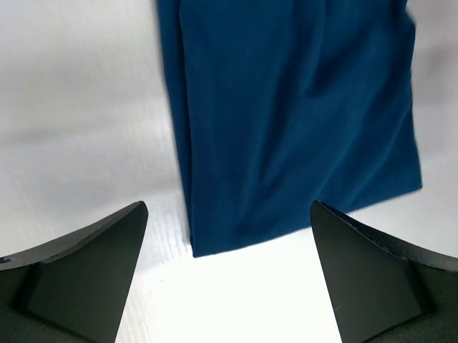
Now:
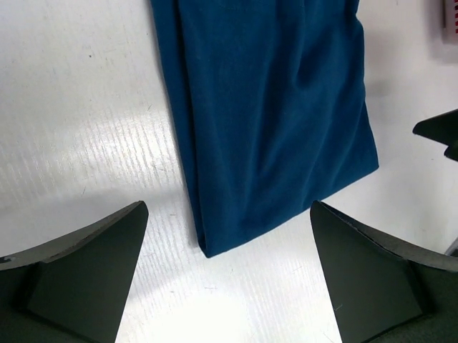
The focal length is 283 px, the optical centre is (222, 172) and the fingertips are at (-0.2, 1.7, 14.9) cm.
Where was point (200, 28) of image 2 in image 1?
[202, 36]
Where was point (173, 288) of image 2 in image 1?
[163, 278]
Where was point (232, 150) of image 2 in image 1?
[231, 157]
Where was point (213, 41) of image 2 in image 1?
[217, 48]
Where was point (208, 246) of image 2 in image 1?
[195, 247]
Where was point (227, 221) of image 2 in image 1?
[218, 225]
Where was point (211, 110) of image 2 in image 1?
[209, 118]
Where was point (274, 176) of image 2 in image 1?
[277, 186]
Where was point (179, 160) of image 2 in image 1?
[176, 161]
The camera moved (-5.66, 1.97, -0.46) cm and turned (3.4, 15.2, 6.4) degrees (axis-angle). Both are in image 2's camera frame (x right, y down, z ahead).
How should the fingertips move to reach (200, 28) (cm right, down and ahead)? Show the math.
Same point in image 1: (202, 36)
Lens distortion: small
With the camera's turn undone = (202, 36) rotated by (-3.4, -15.2, -6.4) degrees = (110, 56)
Parallax in x = 110 - 200 = -90 px
Pixels from centre = 110 - 222 = -112 px
Depth = (focal length · move right - pixels from centre · move ahead) / parallax = (283 · (-5.66) - (-112) · (-0.46)) / (-90) = (-1601.78 - 51.52) / (-90) = -1653.3 / (-90) = 18.4 cm
Right of the camera = (x - centre x) · depth / focal length = (200 - 222) · 18.4 / 283 = -1.4 cm
Down from the camera = (y - centre y) · depth / focal length = (28 - 172) · 18.4 / 283 = -9.4 cm
Offset = (right, down, depth) - fingertips = (-1.4, -9.4, 18.4) - (-0.2, 1.7, 14.9) = (-1.2, -11.1, 3.5) cm
Would the fingertips close on that exact spot? no
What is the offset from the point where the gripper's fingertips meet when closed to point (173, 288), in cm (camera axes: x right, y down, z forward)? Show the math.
Same point in image 1: (163, 278)
Lens distortion: small
With the camera's turn undone = (163, 278) rotated by (-3.4, -15.2, -6.4) degrees = (91, 320)
Parallax in x = 91 - 173 = -82 px
Pixels from centre = 91 - 222 = -131 px
Depth = (focal length · move right - pixels from centre · move ahead) / parallax = (283 · (-5.66) - (-131) · (-0.46)) / (-82) = (-1601.78 - 60.26) / (-82) = -1662.04 / (-82) = 20.3 cm
Right of the camera = (x - centre x) · depth / focal length = (173 - 222) · 20.3 / 283 = -3.5 cm
Down from the camera = (y - centre y) · depth / focal length = (288 - 172) · 20.3 / 283 = 8.3 cm
Offset = (right, down, depth) - fingertips = (-3.5, 8.3, 20.3) - (-0.2, 1.7, 14.9) = (-3.3, 6.6, 5.4) cm
Would the fingertips close on that exact spot? no
